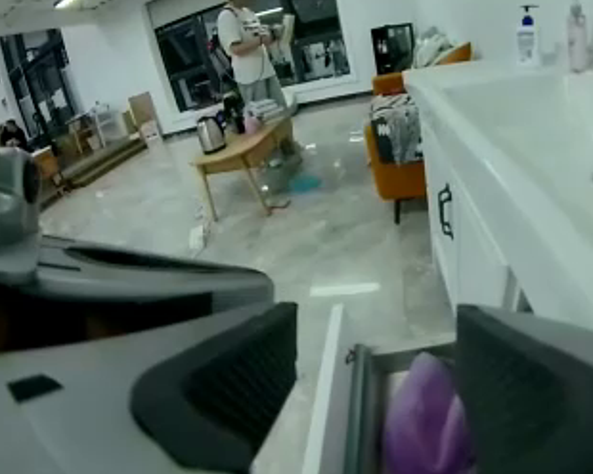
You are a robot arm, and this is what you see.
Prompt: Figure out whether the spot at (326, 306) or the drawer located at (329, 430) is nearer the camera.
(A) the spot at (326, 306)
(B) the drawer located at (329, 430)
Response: B

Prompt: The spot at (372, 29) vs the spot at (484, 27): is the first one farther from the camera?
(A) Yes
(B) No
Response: A

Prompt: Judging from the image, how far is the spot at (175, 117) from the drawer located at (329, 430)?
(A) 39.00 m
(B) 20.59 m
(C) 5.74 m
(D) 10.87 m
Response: C

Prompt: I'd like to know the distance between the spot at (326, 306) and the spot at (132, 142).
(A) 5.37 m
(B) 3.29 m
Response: A

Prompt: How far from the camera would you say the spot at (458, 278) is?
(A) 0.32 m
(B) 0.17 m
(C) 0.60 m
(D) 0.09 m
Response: C

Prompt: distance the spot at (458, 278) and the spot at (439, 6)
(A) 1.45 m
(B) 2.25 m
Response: B

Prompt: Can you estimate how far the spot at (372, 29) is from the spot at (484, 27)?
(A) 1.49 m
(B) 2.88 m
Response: B

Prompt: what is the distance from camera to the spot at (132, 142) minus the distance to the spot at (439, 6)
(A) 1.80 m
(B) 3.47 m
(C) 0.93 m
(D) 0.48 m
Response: B

